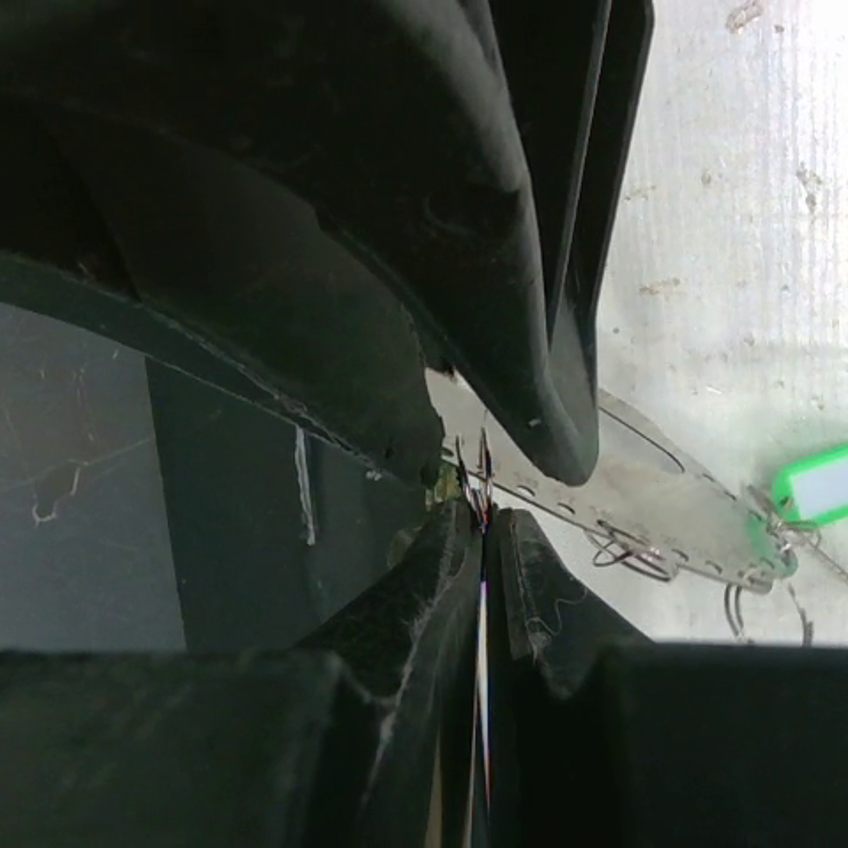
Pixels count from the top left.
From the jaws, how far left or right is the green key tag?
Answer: right 12.0 cm
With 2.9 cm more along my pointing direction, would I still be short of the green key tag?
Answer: yes
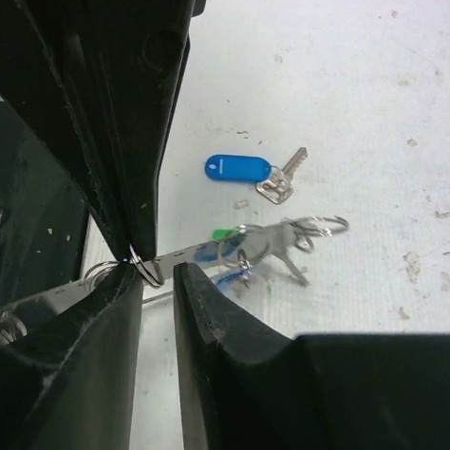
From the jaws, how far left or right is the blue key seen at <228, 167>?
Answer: right 5.1 cm
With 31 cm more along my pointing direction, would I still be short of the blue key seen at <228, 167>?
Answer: no
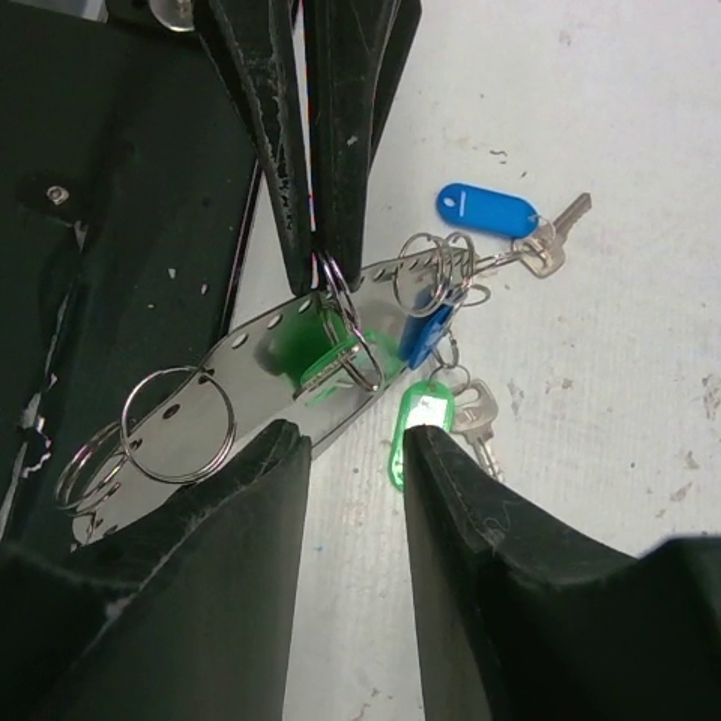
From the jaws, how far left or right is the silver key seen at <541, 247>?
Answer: right 8.6 cm
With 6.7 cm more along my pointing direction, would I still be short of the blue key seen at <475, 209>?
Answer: yes
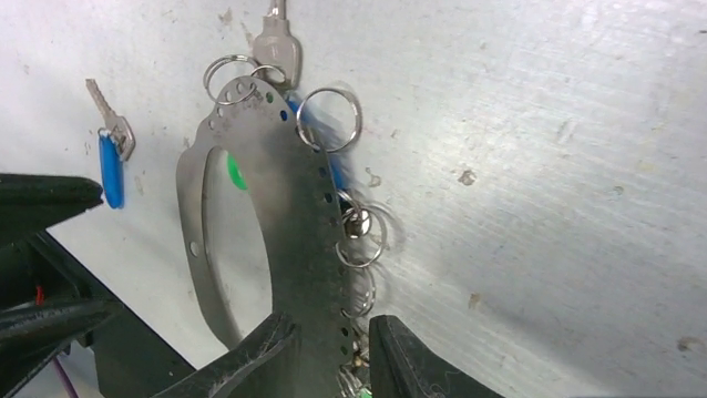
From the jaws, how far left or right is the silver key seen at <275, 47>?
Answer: left 2.3 cm
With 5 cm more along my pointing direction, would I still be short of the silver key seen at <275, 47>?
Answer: yes
